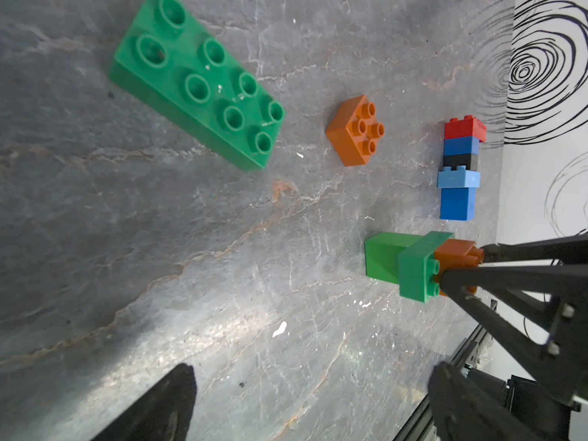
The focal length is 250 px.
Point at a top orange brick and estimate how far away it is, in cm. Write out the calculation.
Location: (354, 131)
Opposite edges: (341, 104), (371, 155)
Apparent size = √((371 − 341)² + (155 − 104)²) = 59 px
True size ≈ 4.1 cm
Depth = focal length × true size ÷ apparent size = 250 × 4.1 ÷ 59 = 17.4 cm
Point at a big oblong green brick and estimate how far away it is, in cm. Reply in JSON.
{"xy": [173, 65], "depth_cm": 9.2}
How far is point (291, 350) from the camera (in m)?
0.170
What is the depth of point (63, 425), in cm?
9.3
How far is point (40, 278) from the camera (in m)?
0.086
